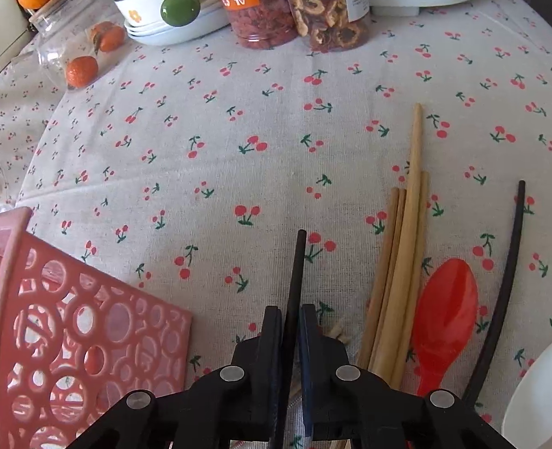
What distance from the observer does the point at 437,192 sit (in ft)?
0.443

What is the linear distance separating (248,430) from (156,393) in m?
0.066

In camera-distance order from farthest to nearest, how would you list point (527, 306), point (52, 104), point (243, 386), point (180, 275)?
1. point (52, 104)
2. point (180, 275)
3. point (527, 306)
4. point (243, 386)

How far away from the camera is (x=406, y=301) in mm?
114

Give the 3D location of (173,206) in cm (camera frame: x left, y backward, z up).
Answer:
(6.1, -17.3, 1.1)

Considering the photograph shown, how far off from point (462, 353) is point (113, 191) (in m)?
0.230

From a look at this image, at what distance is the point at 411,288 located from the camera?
0.116 meters

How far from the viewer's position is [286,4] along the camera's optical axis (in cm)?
18.4

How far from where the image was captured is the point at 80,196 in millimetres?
204

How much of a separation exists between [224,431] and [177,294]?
0.316 ft

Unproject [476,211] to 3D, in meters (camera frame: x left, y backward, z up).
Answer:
(-0.098, -0.125, 0.007)

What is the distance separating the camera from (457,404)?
2.25 inches

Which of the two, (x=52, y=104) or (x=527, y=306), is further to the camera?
(x=52, y=104)

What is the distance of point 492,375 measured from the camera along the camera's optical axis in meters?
0.093

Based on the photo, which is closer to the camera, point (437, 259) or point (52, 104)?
point (437, 259)

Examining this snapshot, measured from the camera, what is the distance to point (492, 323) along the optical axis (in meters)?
0.101

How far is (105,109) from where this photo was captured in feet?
0.811

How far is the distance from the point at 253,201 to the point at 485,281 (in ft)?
0.404

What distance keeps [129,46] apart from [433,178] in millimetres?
373

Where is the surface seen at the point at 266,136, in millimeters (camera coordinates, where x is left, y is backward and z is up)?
(6, -176, 52)

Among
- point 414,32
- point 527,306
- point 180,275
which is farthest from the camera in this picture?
point 414,32

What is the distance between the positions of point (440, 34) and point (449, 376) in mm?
242

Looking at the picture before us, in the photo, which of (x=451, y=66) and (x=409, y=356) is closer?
(x=409, y=356)
